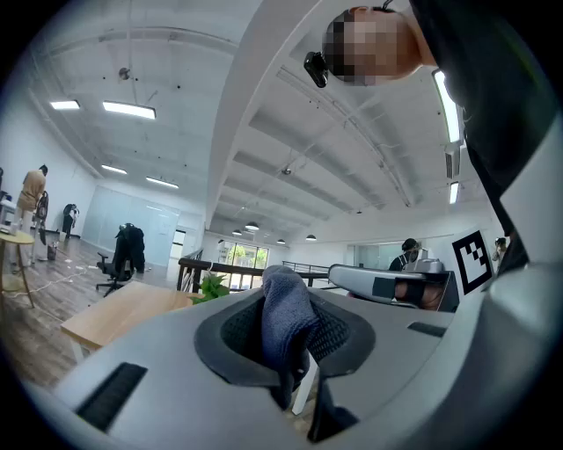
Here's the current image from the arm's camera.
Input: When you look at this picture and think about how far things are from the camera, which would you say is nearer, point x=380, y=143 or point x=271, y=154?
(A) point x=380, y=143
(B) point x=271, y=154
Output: A
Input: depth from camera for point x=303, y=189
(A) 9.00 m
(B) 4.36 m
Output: B
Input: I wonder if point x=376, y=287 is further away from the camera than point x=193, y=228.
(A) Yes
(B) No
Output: B
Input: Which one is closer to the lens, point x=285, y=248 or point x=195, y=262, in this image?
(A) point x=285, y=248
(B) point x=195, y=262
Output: B
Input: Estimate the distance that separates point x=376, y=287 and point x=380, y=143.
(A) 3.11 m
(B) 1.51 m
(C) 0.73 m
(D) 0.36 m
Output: A
